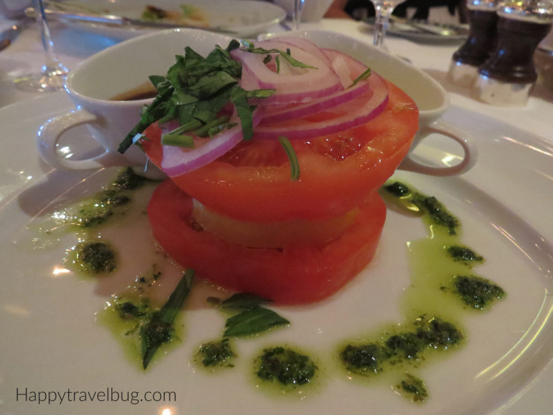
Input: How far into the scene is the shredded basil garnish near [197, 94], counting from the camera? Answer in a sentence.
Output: I'd estimate 18.8 cm.
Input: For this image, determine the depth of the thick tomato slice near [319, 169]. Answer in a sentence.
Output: It's roughly 18.1 cm from the lens.
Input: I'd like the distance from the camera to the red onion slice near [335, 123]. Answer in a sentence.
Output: The camera is 18.4 cm from the red onion slice near [335, 123].
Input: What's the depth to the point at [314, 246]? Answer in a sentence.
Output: I'd estimate 20.8 cm.
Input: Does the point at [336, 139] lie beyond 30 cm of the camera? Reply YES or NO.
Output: NO.
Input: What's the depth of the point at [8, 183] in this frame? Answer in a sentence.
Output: It's 23.6 cm away.
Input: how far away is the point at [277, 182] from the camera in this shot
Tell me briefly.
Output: Roughly 17.8 cm.
